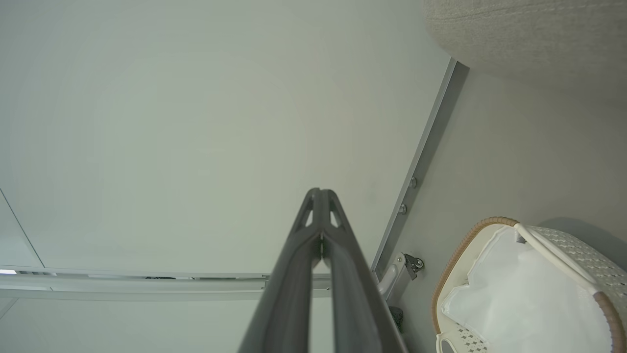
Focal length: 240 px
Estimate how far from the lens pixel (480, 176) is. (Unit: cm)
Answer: The picture puts pixel (480, 176) at a depth of 56 cm.
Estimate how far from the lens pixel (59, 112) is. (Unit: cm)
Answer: The picture puts pixel (59, 112) at a depth of 51 cm.
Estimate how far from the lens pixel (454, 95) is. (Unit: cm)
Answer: The picture puts pixel (454, 95) at a depth of 65 cm.
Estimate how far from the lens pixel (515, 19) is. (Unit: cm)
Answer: The picture puts pixel (515, 19) at a depth of 18 cm.
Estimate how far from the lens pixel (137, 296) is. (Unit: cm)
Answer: The picture puts pixel (137, 296) at a depth of 71 cm.
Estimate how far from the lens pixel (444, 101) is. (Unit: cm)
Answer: The picture puts pixel (444, 101) at a depth of 68 cm.
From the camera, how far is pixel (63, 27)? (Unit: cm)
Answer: The camera depth at pixel (63, 27) is 44 cm.
